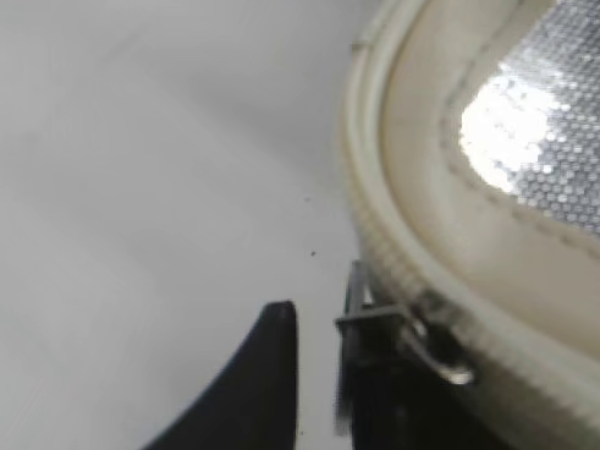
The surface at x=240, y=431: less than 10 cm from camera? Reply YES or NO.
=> YES
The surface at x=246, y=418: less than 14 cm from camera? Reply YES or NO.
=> YES
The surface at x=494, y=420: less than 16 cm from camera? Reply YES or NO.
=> YES
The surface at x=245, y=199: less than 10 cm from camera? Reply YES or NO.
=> NO
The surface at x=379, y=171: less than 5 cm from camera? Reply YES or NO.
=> NO
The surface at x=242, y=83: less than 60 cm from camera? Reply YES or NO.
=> YES
